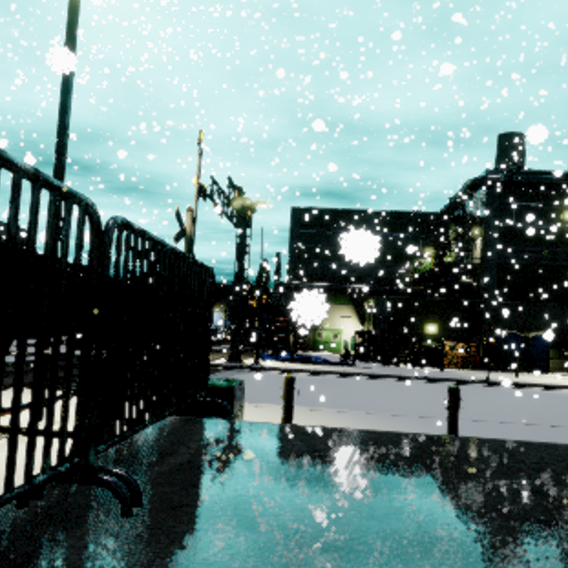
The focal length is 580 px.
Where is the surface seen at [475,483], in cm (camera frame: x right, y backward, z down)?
(82, -252, 86)

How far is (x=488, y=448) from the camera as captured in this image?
3341mm

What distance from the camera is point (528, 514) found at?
211cm

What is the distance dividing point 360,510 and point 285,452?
933mm

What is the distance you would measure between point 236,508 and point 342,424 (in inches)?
453

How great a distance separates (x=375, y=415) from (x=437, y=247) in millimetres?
47907

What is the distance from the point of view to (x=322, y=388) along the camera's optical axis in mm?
24103

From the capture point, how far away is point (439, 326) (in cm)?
4388

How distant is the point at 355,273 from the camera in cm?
6068

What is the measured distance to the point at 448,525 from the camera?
193 centimetres

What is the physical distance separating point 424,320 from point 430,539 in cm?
4348

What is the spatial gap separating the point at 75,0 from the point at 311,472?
1242 centimetres

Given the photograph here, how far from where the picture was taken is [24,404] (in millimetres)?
12670

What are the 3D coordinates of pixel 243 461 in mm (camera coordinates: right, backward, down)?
(-184, -2679, 813)

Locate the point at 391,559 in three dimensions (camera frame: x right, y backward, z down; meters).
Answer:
(0.29, -1.61, 0.76)

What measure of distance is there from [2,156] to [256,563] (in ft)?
3.89

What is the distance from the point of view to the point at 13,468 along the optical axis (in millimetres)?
1457

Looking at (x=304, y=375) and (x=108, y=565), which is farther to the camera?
(x=304, y=375)

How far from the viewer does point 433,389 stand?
26116 millimetres

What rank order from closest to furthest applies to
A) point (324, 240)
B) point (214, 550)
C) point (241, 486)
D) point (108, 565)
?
point (108, 565)
point (214, 550)
point (241, 486)
point (324, 240)

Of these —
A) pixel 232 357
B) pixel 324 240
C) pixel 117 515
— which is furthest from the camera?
pixel 324 240

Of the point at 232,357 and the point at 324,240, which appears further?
the point at 324,240

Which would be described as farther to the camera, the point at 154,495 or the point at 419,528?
the point at 154,495
